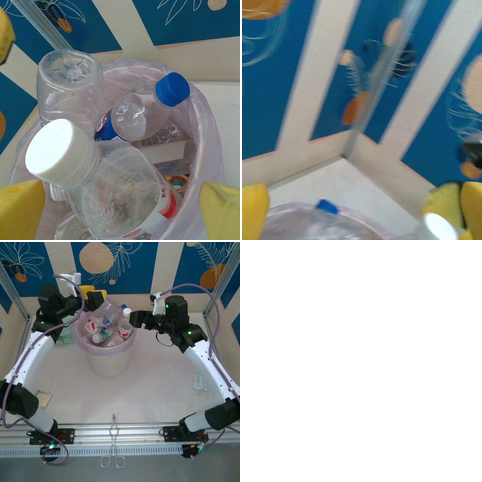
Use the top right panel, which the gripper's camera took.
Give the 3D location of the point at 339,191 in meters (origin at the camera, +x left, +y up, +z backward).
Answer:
(0.083, -0.261, -0.712)

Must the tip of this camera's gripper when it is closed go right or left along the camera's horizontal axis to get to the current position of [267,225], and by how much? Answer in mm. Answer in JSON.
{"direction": "left", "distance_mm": 112}

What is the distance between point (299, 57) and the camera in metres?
0.465

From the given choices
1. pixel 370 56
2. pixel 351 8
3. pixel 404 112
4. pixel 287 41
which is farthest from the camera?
pixel 404 112

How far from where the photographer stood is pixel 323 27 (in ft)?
1.549

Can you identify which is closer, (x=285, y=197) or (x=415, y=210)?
(x=285, y=197)

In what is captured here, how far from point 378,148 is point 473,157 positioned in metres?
0.641

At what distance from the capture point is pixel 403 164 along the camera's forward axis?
32.16 inches

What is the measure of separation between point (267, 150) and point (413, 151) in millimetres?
532

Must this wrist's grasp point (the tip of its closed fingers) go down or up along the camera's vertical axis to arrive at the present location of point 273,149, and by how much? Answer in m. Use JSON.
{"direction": "down", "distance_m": 0.051}

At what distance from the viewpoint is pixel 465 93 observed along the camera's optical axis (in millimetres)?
666

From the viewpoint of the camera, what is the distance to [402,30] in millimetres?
725

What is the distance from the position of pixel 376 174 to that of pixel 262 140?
1.753ft

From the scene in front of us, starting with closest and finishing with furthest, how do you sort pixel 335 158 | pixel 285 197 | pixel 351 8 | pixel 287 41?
1. pixel 287 41
2. pixel 351 8
3. pixel 285 197
4. pixel 335 158

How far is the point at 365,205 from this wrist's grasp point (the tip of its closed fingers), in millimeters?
668

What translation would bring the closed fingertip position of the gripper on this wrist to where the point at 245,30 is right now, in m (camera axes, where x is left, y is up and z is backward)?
(0.207, 0.193, -0.250)

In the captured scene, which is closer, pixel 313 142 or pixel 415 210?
pixel 313 142

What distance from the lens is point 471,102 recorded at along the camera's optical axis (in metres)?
0.657

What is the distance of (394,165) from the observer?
0.841 meters

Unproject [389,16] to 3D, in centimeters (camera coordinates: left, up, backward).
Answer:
(-9.1, 34.8, -65.5)

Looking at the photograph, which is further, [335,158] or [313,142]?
[335,158]

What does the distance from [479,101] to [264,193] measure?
71.0 centimetres

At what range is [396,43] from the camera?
74.5cm

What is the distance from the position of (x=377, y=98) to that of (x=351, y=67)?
0.232m

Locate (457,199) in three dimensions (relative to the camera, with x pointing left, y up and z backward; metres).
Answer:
(-0.125, -0.105, -0.257)

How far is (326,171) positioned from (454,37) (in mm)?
672

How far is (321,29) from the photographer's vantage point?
47.0 centimetres
